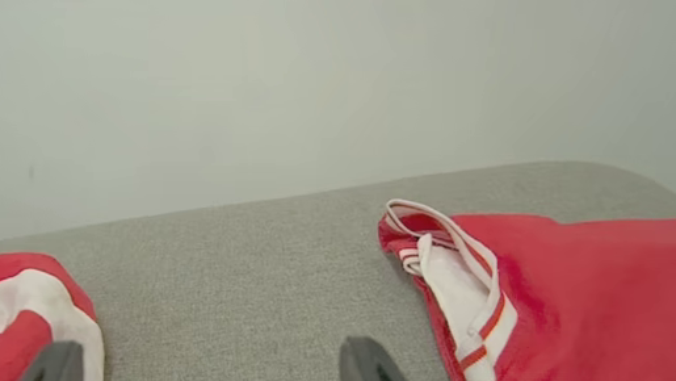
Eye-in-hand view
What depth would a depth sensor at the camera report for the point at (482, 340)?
~25.2cm
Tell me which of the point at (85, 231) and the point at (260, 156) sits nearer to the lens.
the point at (85, 231)
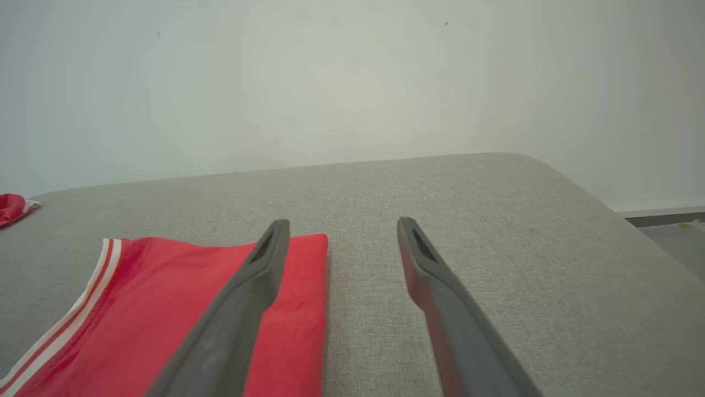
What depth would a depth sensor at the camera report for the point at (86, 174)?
~68.6cm
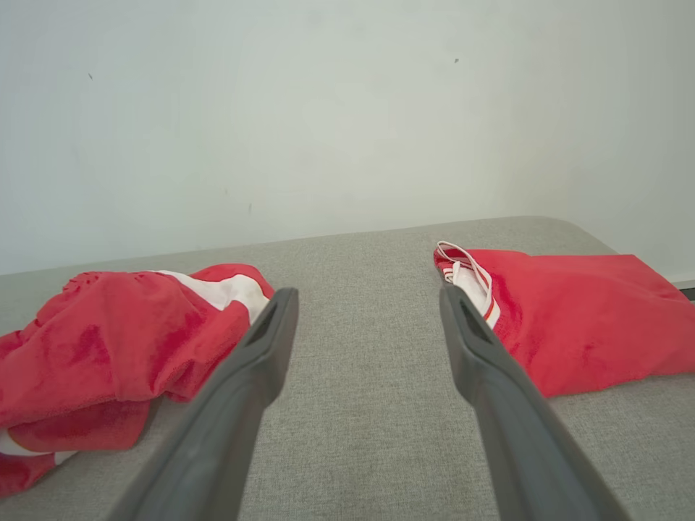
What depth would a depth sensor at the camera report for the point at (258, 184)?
~66.1cm
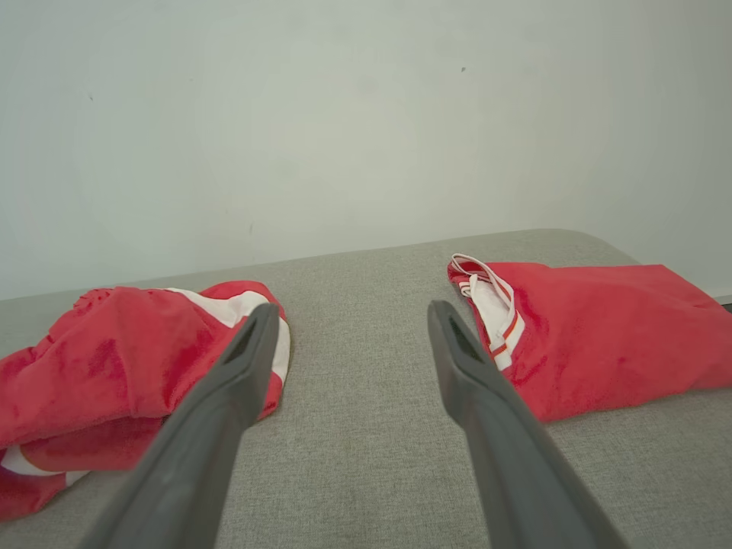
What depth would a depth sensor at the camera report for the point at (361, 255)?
~49.4cm
